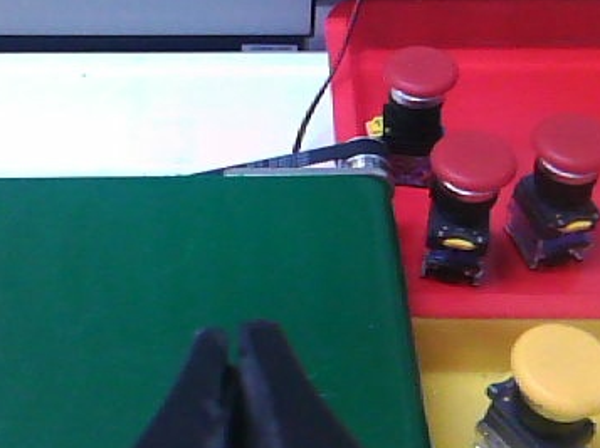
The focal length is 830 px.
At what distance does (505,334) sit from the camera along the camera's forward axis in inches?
15.30

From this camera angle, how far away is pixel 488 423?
1.165 ft

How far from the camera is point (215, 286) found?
34.4 cm

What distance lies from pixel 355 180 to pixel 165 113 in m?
0.18

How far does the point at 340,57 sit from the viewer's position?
492 mm

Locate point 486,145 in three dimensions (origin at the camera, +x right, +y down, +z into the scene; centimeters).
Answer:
(8.5, -3.7, 38.9)

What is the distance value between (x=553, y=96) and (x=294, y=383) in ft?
1.55

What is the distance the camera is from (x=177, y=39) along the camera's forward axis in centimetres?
56.2

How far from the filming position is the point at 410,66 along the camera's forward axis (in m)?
0.43

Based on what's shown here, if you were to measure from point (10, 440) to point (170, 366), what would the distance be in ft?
0.21

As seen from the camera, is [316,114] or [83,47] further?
[83,47]

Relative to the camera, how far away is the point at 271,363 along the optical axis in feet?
0.33

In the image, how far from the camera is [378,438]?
0.30 meters

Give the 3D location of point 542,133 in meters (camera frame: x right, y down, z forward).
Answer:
(0.113, -0.043, 0.398)

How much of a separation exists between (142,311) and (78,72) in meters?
0.26

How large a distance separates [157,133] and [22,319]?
200 mm

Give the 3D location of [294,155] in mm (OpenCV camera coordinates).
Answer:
(-2, -34, 404)

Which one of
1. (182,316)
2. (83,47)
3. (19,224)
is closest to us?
(182,316)

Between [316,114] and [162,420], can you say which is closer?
[162,420]

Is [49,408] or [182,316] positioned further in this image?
[182,316]

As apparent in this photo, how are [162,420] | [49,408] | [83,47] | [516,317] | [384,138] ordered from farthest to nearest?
[83,47], [384,138], [516,317], [49,408], [162,420]

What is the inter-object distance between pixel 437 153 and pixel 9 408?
0.21 m

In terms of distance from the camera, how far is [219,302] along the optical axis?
33.9 centimetres
